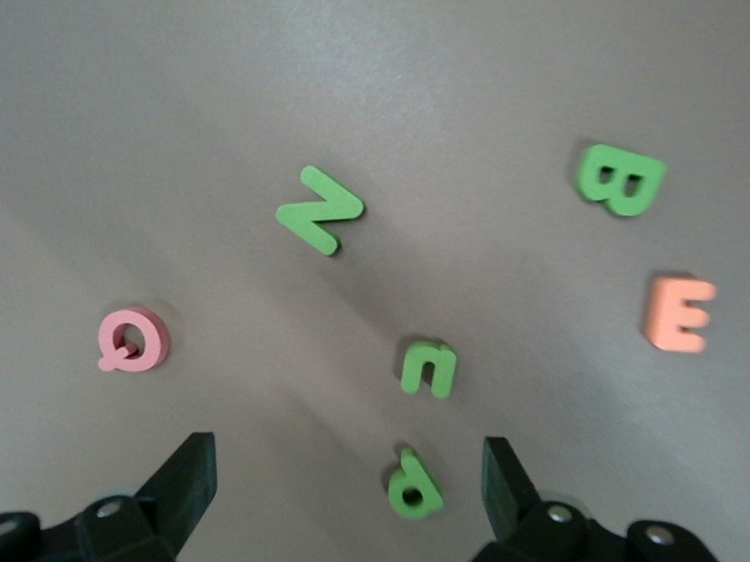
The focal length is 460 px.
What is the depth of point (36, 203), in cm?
21.9
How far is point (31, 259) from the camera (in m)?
0.23
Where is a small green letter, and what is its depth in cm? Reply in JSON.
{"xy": [621, 178], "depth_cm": 18.7}
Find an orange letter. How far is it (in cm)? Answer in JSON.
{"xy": [673, 315], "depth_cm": 19.6}
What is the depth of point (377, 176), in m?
0.20
